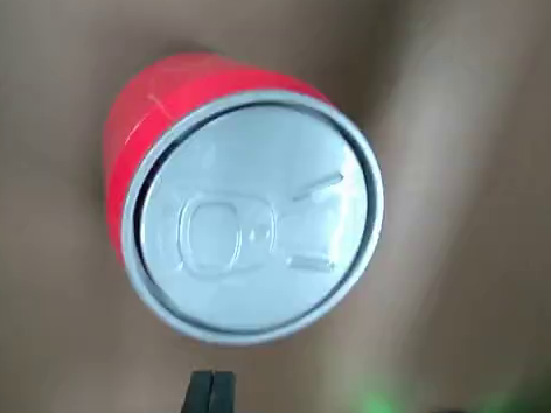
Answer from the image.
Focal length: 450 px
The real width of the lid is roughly 14.4cm.
